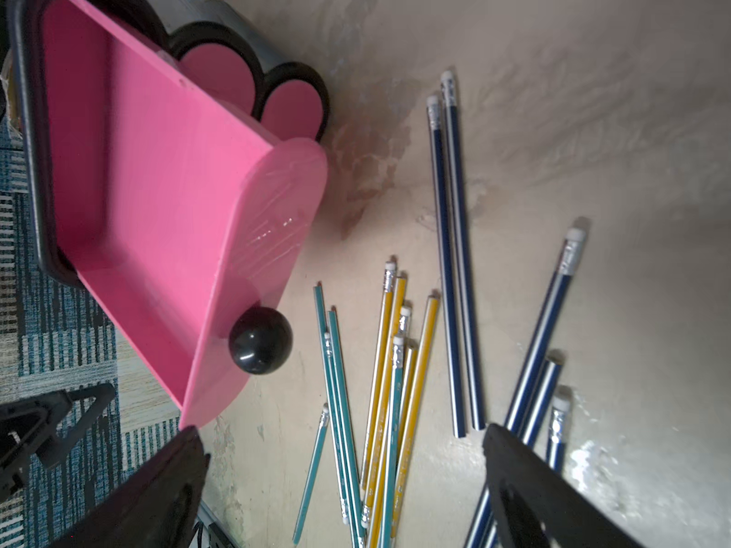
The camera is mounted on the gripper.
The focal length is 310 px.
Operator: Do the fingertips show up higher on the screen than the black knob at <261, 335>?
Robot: no
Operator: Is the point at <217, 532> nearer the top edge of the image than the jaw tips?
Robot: no
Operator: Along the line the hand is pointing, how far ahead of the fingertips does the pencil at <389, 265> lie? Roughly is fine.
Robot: 132 mm
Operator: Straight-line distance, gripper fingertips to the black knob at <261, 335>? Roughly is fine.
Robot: 66 mm
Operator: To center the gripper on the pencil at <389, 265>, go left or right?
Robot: right
